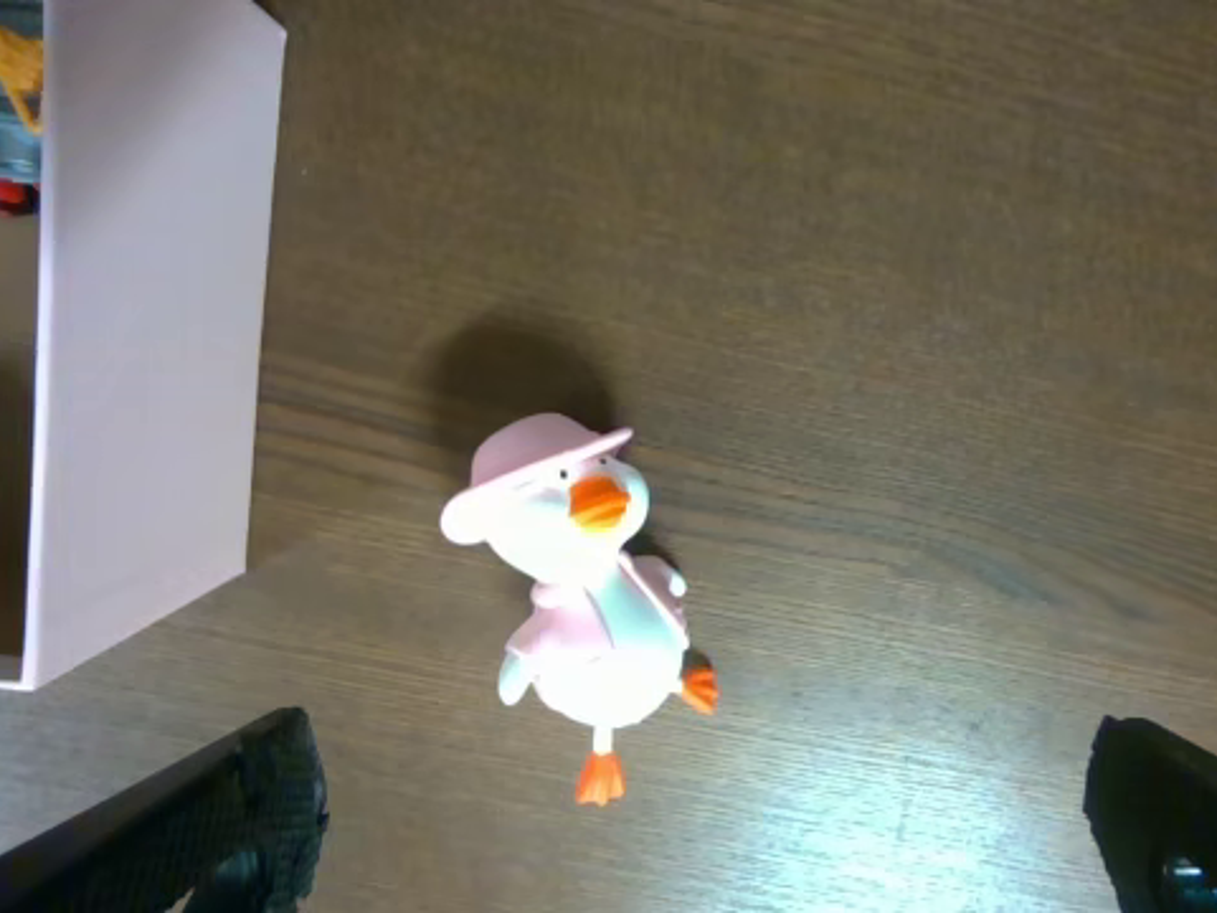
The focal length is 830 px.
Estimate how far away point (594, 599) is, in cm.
25.9
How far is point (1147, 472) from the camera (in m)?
0.32
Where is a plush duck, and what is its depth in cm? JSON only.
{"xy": [551, 505], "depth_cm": 24.9}
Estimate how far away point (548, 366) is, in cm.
29.3
